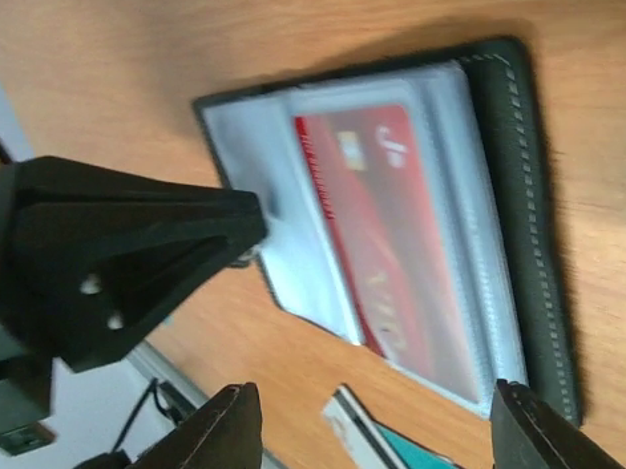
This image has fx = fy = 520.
Question: Gripper needs to face the black cover located at (496, 64). What's the shift across and up/down (inches)?
Answer: 1.0 inches right; 2.2 inches up

Question: fingertips—the red card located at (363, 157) distance (inches)?
Answer: 2.6 inches

Question: Does the TCP fall short of the black cover located at (496, 64) after 4 inches along its heading? Return a boolean.
Answer: false

